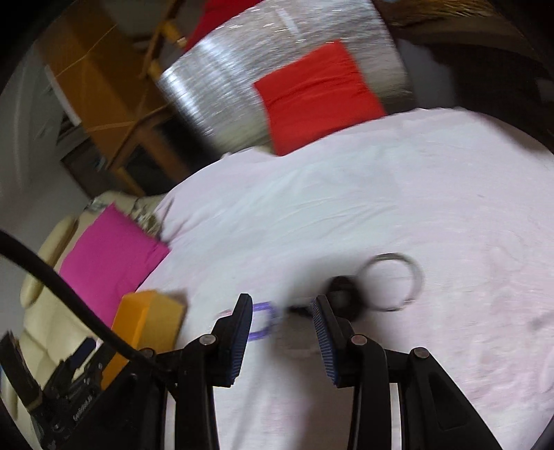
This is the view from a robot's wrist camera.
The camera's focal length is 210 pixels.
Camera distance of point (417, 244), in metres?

0.191 m.

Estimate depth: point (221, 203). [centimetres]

56.9 cm.

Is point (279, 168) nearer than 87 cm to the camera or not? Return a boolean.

True

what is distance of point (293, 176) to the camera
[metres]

0.443 m.

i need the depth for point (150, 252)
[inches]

22.5 in.

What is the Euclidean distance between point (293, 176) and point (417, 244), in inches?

12.3 in.

